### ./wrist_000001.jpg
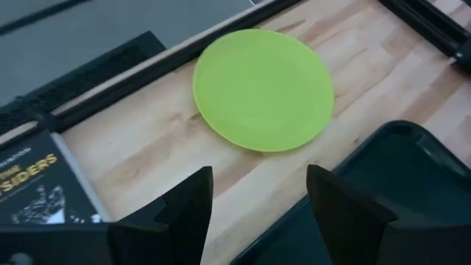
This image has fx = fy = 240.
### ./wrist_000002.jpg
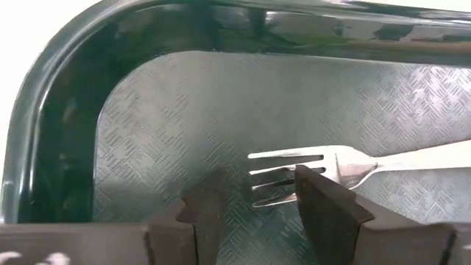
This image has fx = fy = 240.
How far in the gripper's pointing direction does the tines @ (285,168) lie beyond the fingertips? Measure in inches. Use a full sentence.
The remaining forward travel before the fingers are even with the tines @ (285,168) is 0.3 inches.

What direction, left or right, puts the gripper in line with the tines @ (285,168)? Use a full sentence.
To bring the tool in line with the tines @ (285,168), nudge it right.

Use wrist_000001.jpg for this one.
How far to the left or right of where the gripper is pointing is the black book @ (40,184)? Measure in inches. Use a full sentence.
For the fingers to line up with the black book @ (40,184), the hand should shift 11.1 inches left.

